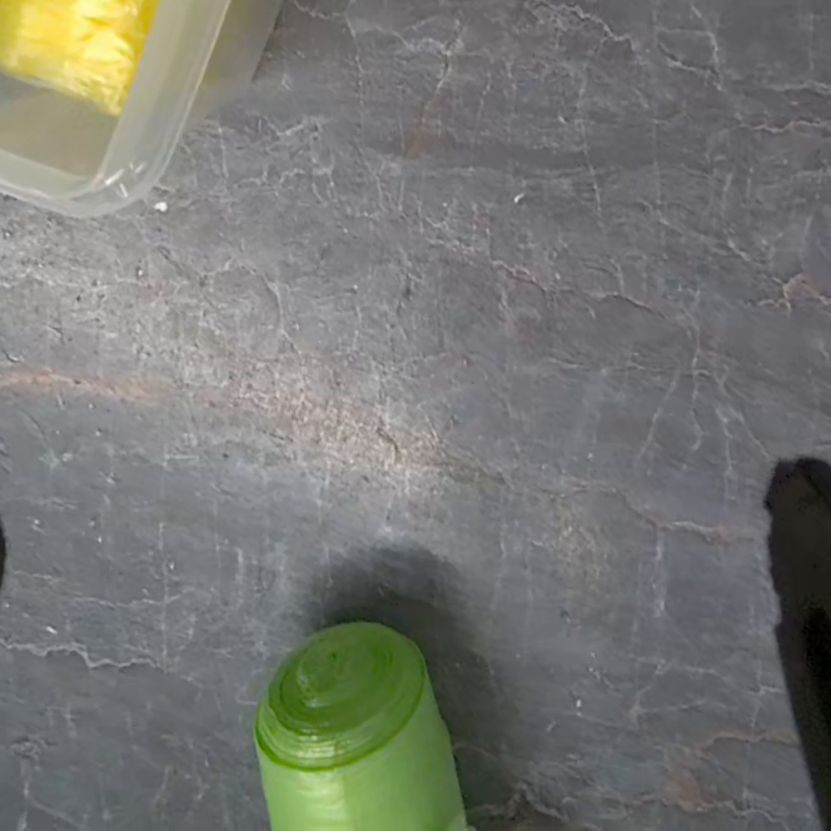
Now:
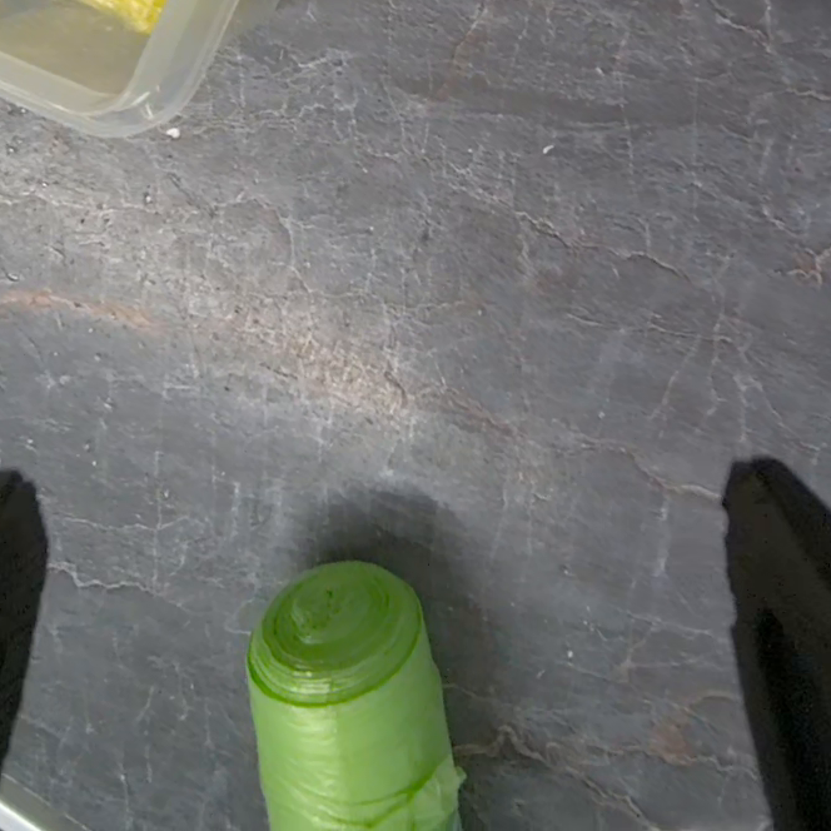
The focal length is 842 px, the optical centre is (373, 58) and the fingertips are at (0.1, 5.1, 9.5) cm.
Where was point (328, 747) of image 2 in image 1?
[336, 812]
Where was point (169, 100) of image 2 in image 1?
[141, 178]
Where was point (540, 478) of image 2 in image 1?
[535, 525]
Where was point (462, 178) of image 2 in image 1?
[439, 232]
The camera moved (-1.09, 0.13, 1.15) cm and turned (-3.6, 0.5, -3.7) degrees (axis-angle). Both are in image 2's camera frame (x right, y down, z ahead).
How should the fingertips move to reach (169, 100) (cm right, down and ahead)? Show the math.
Match in image 1: (141, 178)
Lens distortion: small
With the camera's turn undone = (141, 178) rotated by (3.6, -0.5, 3.7) degrees = (129, 109)
Shift in x = 129 − 169 = -40 px
Pixels from centre = 129 − 373 = -244 px
Depth = (focal length × move right − pixels from centre × move ahead) ÷ shift = (842 × (-1.09) − (-244) × 1.15) ÷ (-40) = (-917.78 − (-280.6)) ÷ (-40) = -637.18 ÷ (-40) = 15.9 cm
Right of the camera = (x − centre x) × depth ÷ focal length = (169 − 373) × 15.9 ÷ 842 = -3.9 cm
Down from the camera = (y − centre y) × depth ÷ focal length = (100 − 58) × 15.9 ÷ 842 = 0.8 cm
From the fingertips = (right, down, depth) − fingertips = (-3.9, 0.8, 15.9) − (0.1, 5.1, 9.5) = (-4.0, -4.3, 6.4) cm
Would the fingertips close on that exact spot? no
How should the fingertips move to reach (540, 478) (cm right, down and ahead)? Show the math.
Match in image 1: (535, 525)
Lens distortion: small
With the camera's turn undone = (535, 525) rotated by (3.6, -0.5, 3.7) degrees = (495, 466)
Shift in x = 495 − 540 = -45 px
Pixels from centre = 495 − 373 = 122 px
Depth = (focal length × move right − pixels from centre × move ahead) ÷ shift = (842 × (-1.09) − 122 × 1.15) ÷ (-45) = (-917.78 − 140.3) ÷ (-45) = -1058.08 ÷ (-45) = 23.5 cm
Right of the camera ≈ 4.7 cm
Down from the camera ≈ 11.0 cm
From the fingertips = (right, down, depth) − fingertips = (4.7, 11.0, 23.5) − (0.1, 5.1, 9.5) = (4.6, 5.9, 14.0) cm
Would the fingertips close on that exact spot? no
